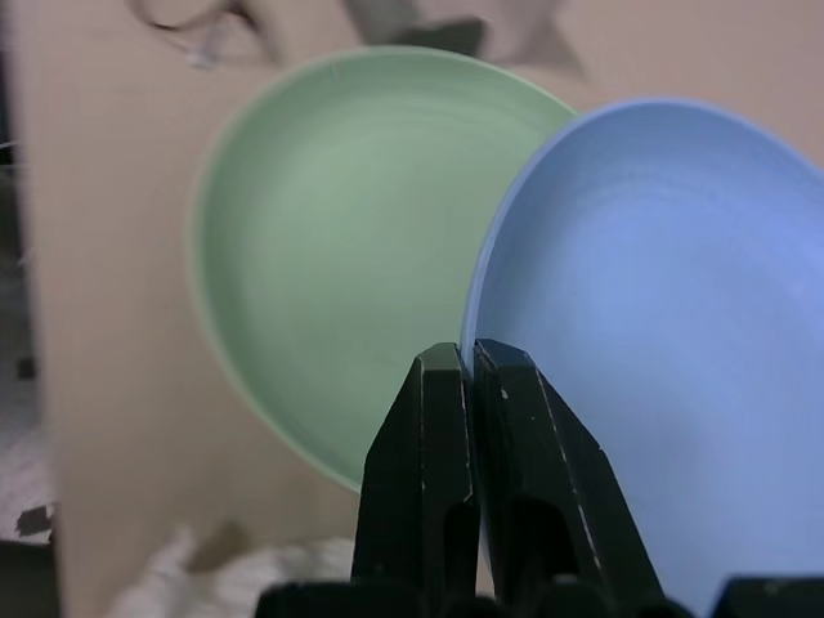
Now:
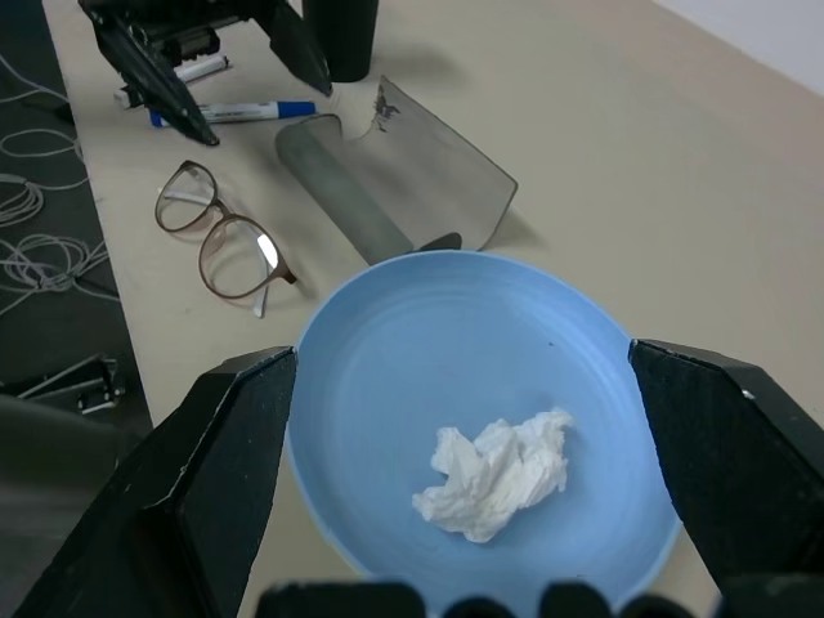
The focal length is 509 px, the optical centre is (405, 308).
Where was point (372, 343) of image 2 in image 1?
[341, 130]
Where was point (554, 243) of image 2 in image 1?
[599, 78]
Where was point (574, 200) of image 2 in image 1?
[638, 33]
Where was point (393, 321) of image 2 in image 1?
[374, 110]
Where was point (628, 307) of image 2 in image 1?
hidden
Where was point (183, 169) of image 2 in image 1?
out of view
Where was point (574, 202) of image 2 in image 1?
[637, 36]
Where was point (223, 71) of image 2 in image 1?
out of view
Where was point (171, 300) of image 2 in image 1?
[83, 14]
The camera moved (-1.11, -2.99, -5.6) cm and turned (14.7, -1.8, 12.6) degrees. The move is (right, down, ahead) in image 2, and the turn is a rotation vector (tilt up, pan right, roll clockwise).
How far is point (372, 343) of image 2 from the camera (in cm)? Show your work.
Same point in image 1: (341, 130)
Lens distortion: small
Corrected for the turn = (341, 130) rotated by (-14.7, 1.8, -12.6) degrees = (339, 282)
Parallax in y = 282 - 343 = -61 px
Pixels from centre = 282 - 308 = -26 px
Depth = (focal length · move down - pixels from centre · move ahead) / parallax = (509 · (-2.99) - (-26) · (-5.6)) / (-61) = (-1521.91 - 145.6) / (-61) = -1667.51 / (-61) = 27.3 cm
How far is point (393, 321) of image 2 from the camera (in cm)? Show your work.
Same point in image 1: (374, 110)
Lens distortion: small
Corrected for the turn = (374, 110) rotated by (-14.7, 1.8, -12.6) degrees = (365, 258)
Parallax in y = 258 - 321 = -63 px
Pixels from centre = 258 - 308 = -50 px
Depth = (focal length · move down - pixels from centre · move ahead) / parallax = (509 · (-2.99) - (-50) · (-5.6)) / (-63) = (-1521.91 - 280) / (-63) = -1801.91 / (-63) = 28.6 cm
